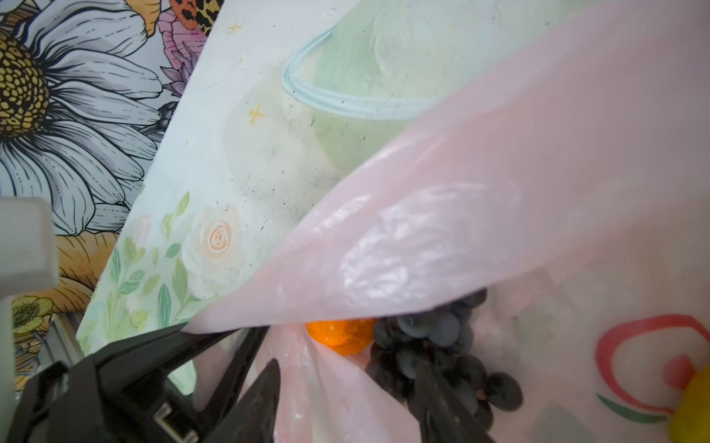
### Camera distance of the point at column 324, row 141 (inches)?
9.1 inches

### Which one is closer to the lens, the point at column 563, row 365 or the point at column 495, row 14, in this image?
the point at column 563, row 365

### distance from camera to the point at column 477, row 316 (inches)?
6.3 inches

